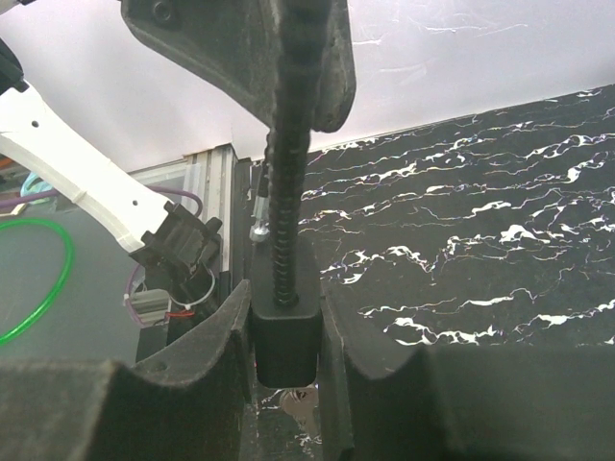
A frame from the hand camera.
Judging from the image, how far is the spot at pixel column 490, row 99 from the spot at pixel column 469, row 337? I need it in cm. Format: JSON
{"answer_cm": 46.3}
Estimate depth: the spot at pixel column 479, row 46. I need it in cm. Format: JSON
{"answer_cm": 69.1}
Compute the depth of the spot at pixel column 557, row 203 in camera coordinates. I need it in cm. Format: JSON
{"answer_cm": 56.7}
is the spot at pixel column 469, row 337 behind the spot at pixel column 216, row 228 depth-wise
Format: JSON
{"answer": false}
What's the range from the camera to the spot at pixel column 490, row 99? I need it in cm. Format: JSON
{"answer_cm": 74.1}
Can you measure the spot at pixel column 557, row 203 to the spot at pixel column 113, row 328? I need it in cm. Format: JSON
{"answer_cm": 63.1}
